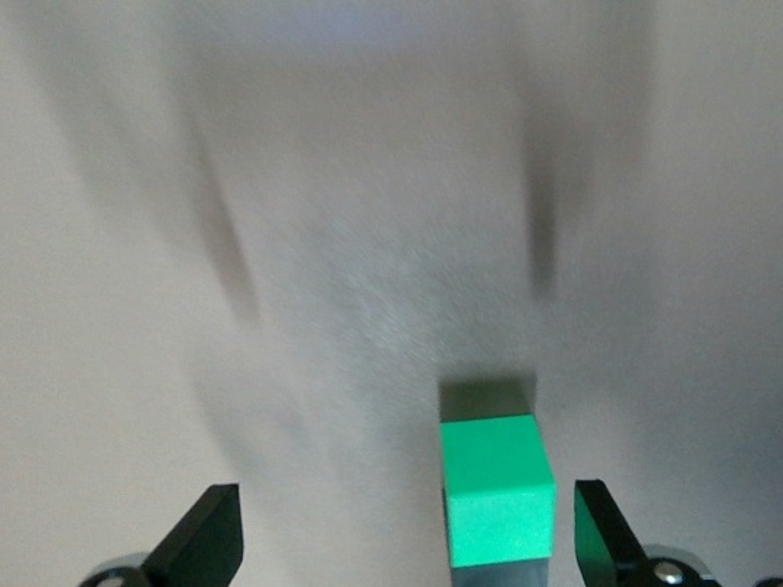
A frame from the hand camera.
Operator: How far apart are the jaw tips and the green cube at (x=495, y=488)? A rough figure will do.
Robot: The gap from the gripper tips to the green cube at (x=495, y=488) is around 28 mm.
